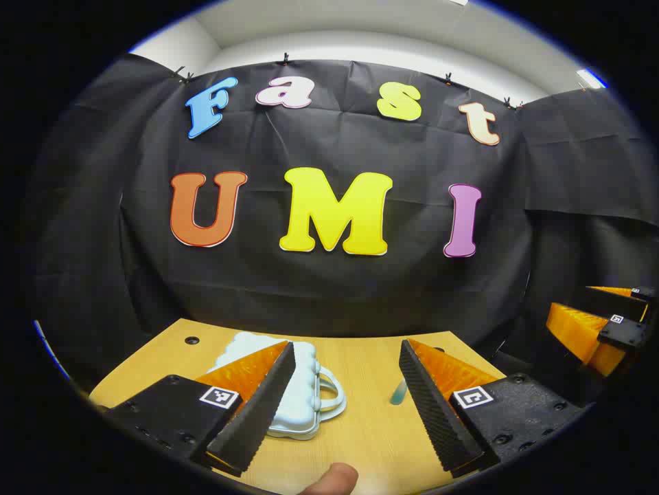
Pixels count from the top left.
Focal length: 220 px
What is the distance between the camera and the point at (454,228)? -> Approx. 66.7cm.
Which is farther from the spot the photo was taken from, the case seen at (300,395) or the point at (480,235)? -> The point at (480,235).
dist the case seen at (300,395) to the point at (480,235)? -> Approx. 79.3cm.
Checking: how far is the point at (239,100) from my camera right now? -> Approx. 64.7cm.
Please estimate how far the point at (389,333) lies from the point at (511,206). -> Approx. 75.4cm.
How far apart are the point at (515,152) and the point at (239,100) in real space, point to point? -> Approx. 122.0cm.
i need the depth for the point at (526,266) -> Approx. 60.5cm.
Based on this photo, what's the distance between the point at (454,228) and the point at (526,266)? -> Approx. 38.6cm.
